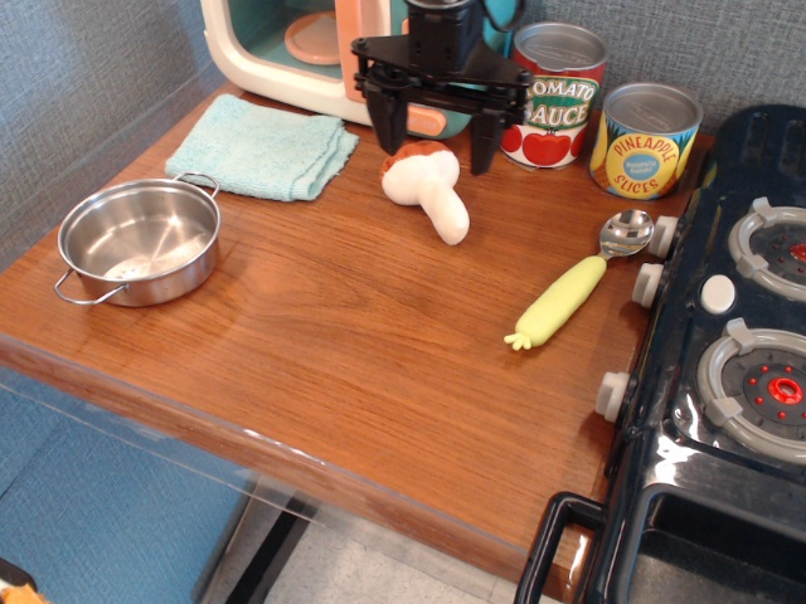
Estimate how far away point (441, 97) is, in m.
0.42
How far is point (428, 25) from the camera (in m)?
0.38
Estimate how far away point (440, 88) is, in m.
0.42
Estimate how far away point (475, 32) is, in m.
0.41
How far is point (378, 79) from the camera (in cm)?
42.4
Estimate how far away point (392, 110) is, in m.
0.44
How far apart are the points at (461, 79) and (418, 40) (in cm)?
3.0
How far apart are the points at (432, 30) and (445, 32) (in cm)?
0.7
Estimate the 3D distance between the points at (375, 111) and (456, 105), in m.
0.05
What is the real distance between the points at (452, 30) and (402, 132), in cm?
9.8
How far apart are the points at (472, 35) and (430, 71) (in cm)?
3.0
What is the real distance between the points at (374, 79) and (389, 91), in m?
0.01
